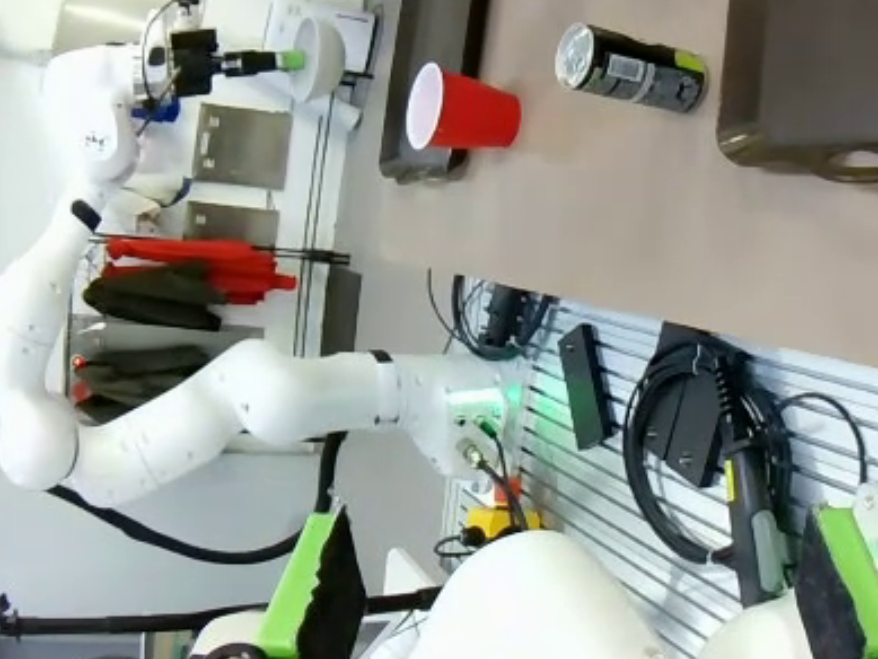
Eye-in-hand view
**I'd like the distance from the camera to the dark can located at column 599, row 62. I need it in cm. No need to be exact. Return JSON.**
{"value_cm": 59}

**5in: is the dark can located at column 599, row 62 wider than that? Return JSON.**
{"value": false}

